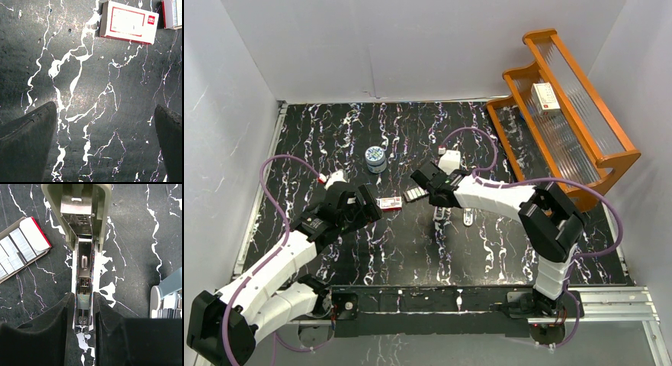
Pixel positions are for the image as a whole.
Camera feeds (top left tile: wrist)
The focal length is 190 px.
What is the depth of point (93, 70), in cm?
22.8
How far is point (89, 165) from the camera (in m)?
0.26
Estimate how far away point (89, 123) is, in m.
0.24
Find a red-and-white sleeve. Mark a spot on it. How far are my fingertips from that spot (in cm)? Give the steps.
Where the fingertips would meet: pixel (104, 107), depth ~ 14.9 cm
Red-and-white sleeve: pixel (128, 22), depth ~ 21.5 cm
Forward = object depth - fingertip depth = 21.5 - 14.9 = 6.6 cm
Right of the fingertips ~ 2.6 cm
Down from the fingertips ~ -8.9 cm
Distance = sqrt(forward**2 + right**2 + down**2) = sqrt(6.6**2 + 2.6**2 + (-8.9)**2) = 11.4 cm
